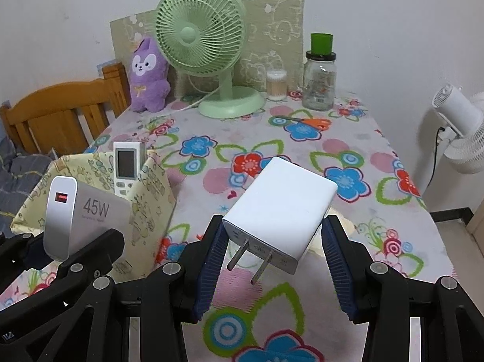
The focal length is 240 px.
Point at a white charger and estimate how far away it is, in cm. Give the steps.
Position in the image: (275, 218)
Edges: (236, 202), (310, 241)
Apparent size = √((310 - 236)² + (241 - 202)²) = 84 px
Actual size ≈ 3.8 cm
Depth = focal length · actual size / apparent size = 240 · 3.8 / 84 = 10.9 cm
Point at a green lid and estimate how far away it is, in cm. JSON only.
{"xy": [321, 41], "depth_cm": 49.7}
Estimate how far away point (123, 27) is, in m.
0.562
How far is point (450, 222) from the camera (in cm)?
111.7
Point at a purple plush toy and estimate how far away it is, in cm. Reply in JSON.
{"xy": [150, 88], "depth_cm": 58.4}
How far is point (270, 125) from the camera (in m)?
0.528
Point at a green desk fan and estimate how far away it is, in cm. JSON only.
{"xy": [200, 26], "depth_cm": 39.9}
